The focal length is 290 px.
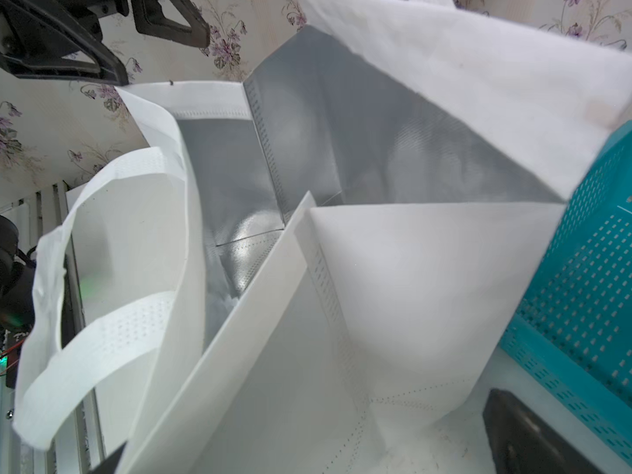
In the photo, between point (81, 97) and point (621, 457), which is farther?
point (81, 97)

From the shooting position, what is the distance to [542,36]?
2.29 inches

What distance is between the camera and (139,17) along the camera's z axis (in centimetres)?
25.7

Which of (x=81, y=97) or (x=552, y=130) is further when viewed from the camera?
(x=81, y=97)

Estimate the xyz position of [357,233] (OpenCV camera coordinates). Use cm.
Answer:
(1.7, -0.1, 11.2)

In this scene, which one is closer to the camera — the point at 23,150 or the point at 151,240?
the point at 151,240

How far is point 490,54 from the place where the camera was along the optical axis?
70mm

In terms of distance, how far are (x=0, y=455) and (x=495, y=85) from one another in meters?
0.525

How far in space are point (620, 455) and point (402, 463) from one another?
186 millimetres

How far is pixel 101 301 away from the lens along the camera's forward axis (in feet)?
1.461

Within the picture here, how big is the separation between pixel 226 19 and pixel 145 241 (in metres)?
0.464

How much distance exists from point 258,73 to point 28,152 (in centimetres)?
63.7

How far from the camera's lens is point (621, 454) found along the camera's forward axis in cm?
22.6

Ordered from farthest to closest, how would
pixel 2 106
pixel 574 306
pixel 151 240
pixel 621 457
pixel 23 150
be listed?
pixel 23 150
pixel 2 106
pixel 151 240
pixel 574 306
pixel 621 457

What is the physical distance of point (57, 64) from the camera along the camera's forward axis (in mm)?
202

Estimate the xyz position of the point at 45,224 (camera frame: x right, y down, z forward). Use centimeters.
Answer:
(-48.2, -2.1, 57.5)

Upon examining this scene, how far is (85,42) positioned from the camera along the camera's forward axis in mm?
192

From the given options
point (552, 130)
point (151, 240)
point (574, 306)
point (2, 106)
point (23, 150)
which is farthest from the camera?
point (23, 150)

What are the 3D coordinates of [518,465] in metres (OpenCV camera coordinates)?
(0.052, 0.055, 0.071)

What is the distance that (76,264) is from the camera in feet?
1.644

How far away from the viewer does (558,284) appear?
0.330m

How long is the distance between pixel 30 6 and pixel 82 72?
0.111ft

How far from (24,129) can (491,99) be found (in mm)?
788
